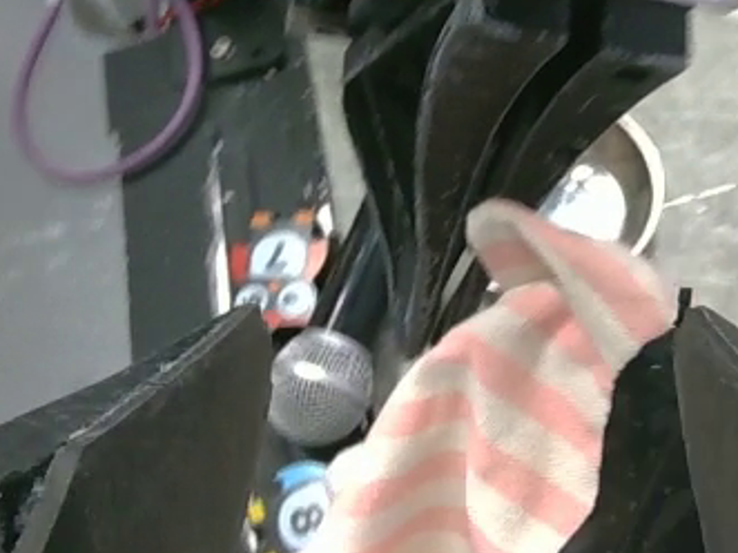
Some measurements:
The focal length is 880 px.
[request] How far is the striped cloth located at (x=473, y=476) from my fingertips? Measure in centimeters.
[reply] 6 cm.
